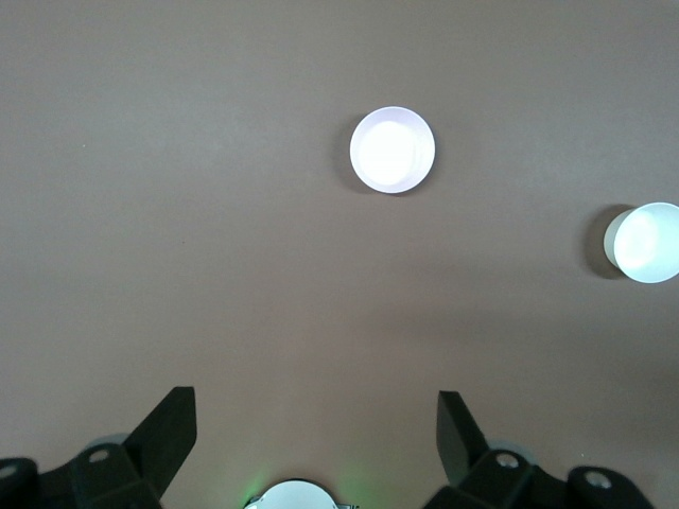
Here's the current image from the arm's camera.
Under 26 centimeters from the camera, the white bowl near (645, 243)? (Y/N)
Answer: N
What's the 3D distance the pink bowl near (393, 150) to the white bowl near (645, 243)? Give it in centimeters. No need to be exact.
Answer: 41 centimeters
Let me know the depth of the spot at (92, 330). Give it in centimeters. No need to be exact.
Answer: 68 centimeters
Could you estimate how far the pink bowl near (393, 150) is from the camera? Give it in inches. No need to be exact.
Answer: 25 inches
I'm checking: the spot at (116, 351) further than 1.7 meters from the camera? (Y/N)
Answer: N
